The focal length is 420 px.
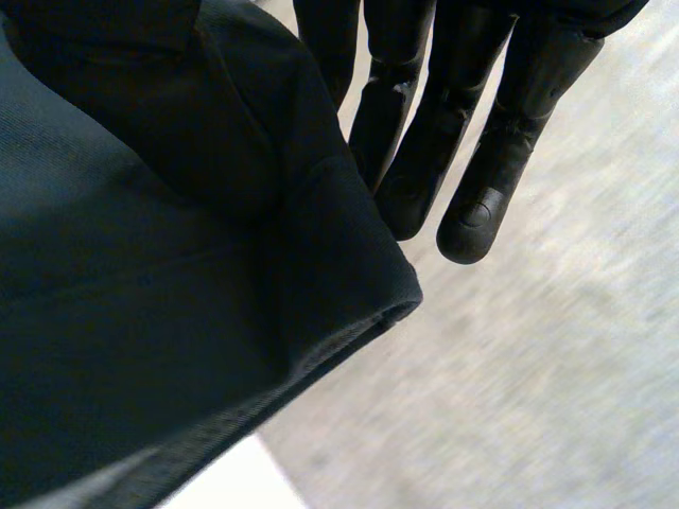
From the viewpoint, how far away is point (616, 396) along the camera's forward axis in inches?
22.60

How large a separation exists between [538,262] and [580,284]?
0.07 m

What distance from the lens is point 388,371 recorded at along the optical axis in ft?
2.23

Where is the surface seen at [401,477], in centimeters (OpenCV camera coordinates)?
(10.2, 35.2, 64.5)

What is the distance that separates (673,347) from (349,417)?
476mm

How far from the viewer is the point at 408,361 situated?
67.2 cm

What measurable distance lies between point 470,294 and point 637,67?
1.422 ft

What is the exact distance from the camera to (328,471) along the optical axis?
0.68 metres

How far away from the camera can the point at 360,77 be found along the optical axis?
2.603 ft

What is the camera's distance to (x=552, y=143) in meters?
0.66

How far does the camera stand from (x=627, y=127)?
0.63 meters

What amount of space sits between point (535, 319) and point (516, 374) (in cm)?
8.7

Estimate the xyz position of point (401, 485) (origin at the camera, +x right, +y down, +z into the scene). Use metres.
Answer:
(0.102, 0.363, 0.643)

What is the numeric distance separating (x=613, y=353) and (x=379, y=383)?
343 mm

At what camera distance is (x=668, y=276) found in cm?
57.9

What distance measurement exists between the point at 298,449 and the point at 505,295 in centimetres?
42.5

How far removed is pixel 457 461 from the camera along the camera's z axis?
0.62 meters

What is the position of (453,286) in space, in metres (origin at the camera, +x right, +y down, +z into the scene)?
(0.189, 0.057, 0.671)
